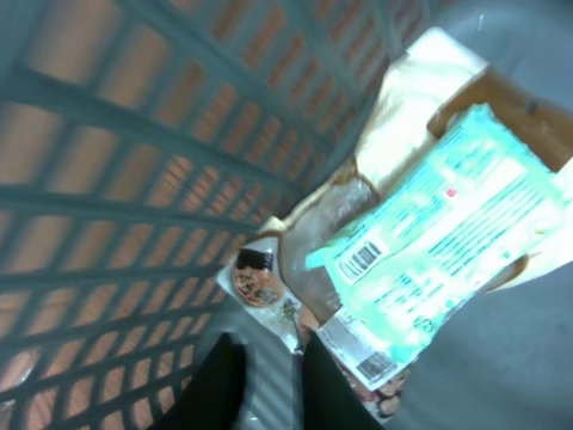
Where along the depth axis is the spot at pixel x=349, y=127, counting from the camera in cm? Maybe 26.9 cm.
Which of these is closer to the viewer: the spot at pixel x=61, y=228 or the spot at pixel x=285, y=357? The spot at pixel x=61, y=228.
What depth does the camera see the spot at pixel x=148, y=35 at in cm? 11.9 cm or so.
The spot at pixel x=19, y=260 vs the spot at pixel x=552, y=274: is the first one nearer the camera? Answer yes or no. Yes
